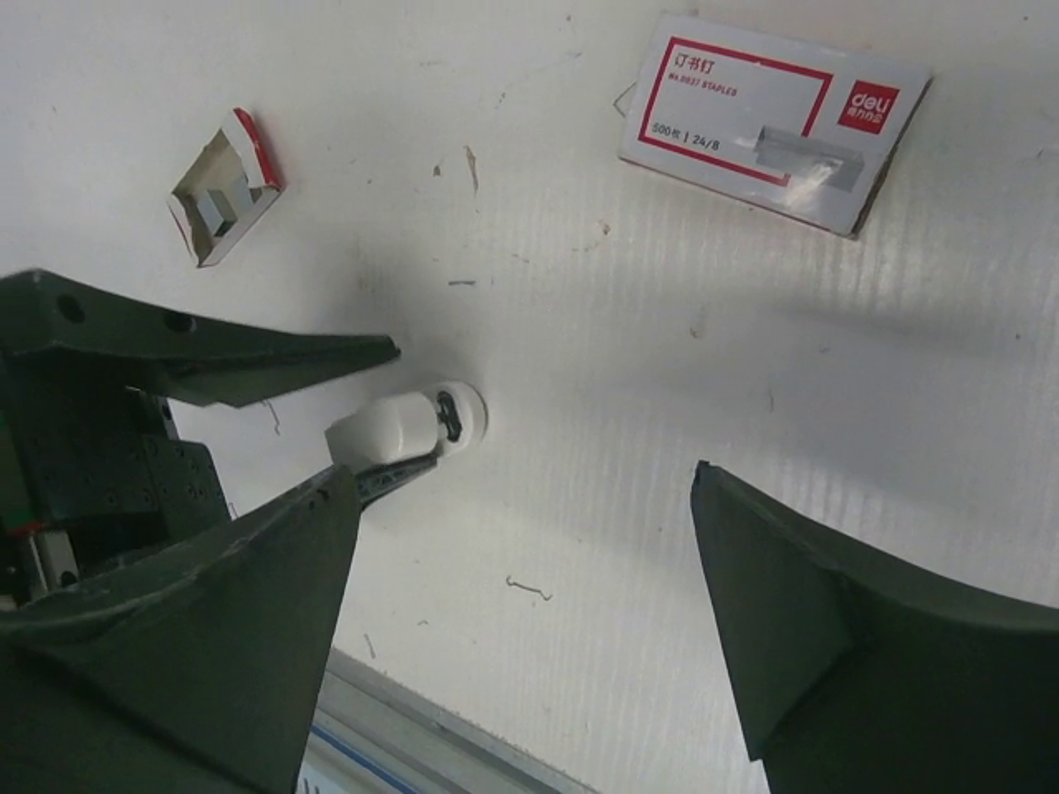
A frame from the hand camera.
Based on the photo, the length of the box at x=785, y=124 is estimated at 6.7 centimetres.
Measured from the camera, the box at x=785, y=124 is 15.7 centimetres away.
